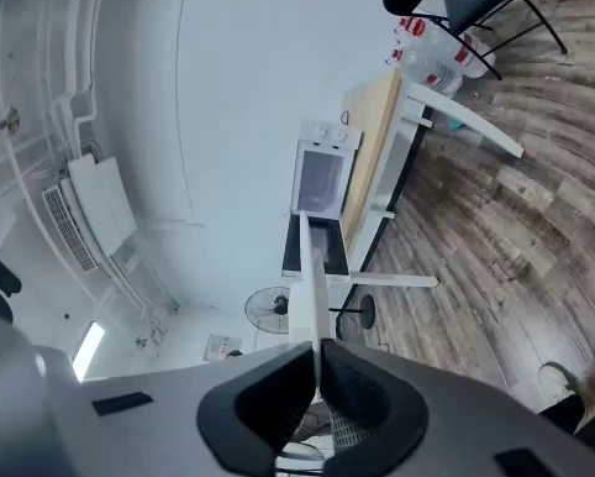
Camera-to-spot at (185, 174) range? Round it.
5 ft.
How far off is the spot at (335, 210) from whoever took this picture? Round it.
Somewhere near 3 ft.
What's the distance from my viewpoint to the spot at (205, 206)? Round it.
Estimated at 6 ft.
Checking: how far is the spot at (259, 255) from my camera right now? Round it.
Maybe 7 ft.
I want to know how far the spot at (196, 292) is from the camera. Round it.
The depth is 10 ft.
Depth of the spot at (154, 307) from the viewer? Round it.
Approximately 9 ft.
I'd like the distance from the camera to the spot at (187, 318). Round it.
The spot at (187, 318) sits about 11 ft away.
